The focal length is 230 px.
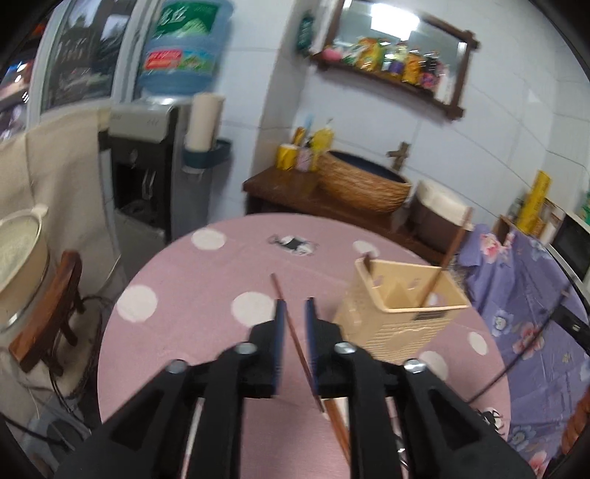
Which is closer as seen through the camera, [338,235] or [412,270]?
[412,270]

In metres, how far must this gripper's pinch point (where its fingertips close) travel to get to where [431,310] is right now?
0.153

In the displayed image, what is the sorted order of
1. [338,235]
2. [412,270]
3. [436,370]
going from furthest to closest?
[338,235] > [436,370] > [412,270]

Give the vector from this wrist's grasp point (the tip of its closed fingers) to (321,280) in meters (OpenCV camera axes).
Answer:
(0.051, 0.030, 0.295)

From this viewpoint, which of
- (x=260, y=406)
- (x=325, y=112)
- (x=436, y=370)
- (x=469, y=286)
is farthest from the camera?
(x=325, y=112)

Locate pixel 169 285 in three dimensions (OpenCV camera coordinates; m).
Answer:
(-0.203, 0.062, 0.321)

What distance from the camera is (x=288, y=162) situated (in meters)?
0.975

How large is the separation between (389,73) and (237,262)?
1.005 metres

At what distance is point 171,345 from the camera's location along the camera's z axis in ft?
0.796

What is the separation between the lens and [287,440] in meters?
0.183

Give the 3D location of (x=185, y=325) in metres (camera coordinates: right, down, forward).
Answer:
(-0.152, 0.109, 0.275)

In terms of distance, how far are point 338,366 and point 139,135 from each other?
74.5cm

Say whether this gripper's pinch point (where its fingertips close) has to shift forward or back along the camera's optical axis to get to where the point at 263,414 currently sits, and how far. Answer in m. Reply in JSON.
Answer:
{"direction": "forward", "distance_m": 0.074}

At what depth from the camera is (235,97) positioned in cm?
66.3

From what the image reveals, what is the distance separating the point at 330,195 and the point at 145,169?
646 mm

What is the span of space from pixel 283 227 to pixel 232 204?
16.68 inches

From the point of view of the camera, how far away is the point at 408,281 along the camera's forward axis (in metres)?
0.263

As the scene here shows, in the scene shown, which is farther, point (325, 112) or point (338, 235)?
point (325, 112)

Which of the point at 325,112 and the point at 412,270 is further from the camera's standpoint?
the point at 325,112

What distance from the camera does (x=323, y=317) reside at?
35.1cm

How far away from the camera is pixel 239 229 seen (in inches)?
19.70

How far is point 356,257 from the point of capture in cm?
52.6

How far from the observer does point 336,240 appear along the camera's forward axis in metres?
0.565

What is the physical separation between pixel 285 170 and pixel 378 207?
45.7 centimetres

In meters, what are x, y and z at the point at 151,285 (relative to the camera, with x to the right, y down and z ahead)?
(-0.231, 0.062, 0.308)

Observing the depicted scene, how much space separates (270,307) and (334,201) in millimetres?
546

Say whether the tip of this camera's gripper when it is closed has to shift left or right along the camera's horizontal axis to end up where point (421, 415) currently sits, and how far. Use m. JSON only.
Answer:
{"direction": "right", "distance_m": 0.036}
